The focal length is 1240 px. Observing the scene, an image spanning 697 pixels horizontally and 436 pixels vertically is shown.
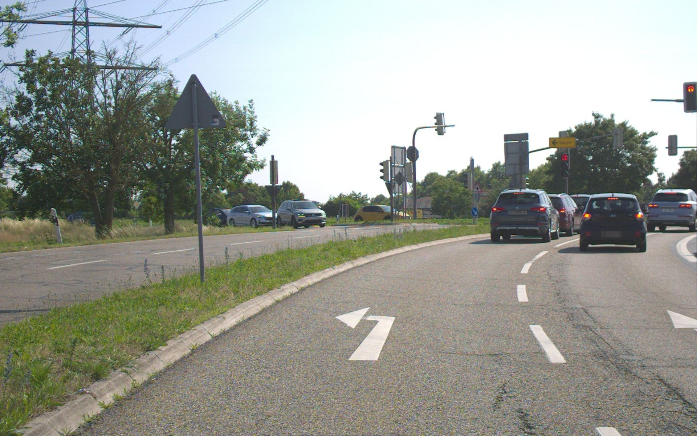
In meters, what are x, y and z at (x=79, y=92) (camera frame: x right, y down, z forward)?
(-8.91, -4.03, 41.61)

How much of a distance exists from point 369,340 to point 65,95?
2967 cm

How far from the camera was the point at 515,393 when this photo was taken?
932 centimetres

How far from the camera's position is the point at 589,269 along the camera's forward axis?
23851 millimetres

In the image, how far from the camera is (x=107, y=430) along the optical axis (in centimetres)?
772

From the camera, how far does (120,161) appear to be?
42043 millimetres

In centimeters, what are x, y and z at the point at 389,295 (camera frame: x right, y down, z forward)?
(61, 115, 1751)

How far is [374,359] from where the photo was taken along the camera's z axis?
10.9 metres

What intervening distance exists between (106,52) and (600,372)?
110ft

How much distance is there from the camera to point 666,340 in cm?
1255

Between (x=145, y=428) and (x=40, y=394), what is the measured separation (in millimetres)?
742

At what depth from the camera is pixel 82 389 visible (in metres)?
8.42

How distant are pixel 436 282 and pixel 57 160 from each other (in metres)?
24.2

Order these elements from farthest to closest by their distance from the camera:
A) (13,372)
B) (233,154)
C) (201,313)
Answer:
(233,154)
(201,313)
(13,372)

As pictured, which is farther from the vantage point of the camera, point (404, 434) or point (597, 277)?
point (597, 277)

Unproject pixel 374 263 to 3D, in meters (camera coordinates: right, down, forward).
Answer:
(0.57, 0.99, 24.92)

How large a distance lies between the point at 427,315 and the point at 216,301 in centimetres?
255

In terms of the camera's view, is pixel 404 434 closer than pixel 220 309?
Yes

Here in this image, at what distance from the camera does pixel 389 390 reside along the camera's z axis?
9322 millimetres

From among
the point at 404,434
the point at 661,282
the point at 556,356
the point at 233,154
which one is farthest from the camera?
the point at 233,154

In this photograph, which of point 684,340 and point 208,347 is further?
point 684,340

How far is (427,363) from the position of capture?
10722mm

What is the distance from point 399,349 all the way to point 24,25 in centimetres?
2149
